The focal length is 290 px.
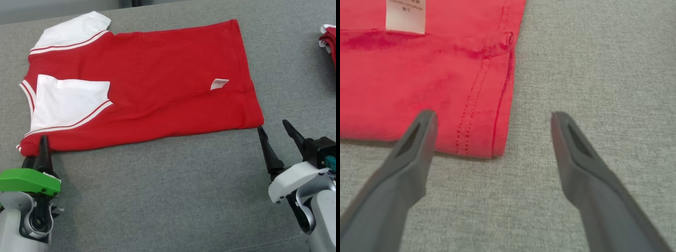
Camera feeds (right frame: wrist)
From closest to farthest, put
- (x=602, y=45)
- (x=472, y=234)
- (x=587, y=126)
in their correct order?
1. (x=472, y=234)
2. (x=587, y=126)
3. (x=602, y=45)

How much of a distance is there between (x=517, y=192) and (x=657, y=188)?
0.228 ft

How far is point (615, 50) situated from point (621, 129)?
0.238ft

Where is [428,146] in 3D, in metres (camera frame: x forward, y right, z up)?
(0.093, -0.026, -0.007)

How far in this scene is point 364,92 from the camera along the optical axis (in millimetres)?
165

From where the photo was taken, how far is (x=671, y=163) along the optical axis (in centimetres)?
16.0

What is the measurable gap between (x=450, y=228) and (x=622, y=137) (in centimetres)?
10.4

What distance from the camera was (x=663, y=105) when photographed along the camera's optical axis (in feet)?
0.60

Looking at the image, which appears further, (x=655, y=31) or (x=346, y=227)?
(x=655, y=31)

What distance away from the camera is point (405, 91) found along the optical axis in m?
0.17

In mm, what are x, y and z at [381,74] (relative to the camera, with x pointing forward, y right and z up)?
(174, -80, 32)

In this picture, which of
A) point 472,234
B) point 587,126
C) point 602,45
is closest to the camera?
point 472,234

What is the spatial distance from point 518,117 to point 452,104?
0.04 m

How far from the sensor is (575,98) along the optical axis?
0.599ft

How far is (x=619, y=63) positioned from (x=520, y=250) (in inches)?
5.55

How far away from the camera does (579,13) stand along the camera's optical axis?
24.3 centimetres

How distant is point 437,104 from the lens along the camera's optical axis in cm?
16.0

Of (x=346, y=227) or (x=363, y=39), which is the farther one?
(x=363, y=39)

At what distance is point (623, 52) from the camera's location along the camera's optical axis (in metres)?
0.21

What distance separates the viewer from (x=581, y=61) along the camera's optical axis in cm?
20.4

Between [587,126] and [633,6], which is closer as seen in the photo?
[587,126]

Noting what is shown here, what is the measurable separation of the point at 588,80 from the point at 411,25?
125mm

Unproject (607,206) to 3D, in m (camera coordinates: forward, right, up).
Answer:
(0.074, 0.024, -0.019)
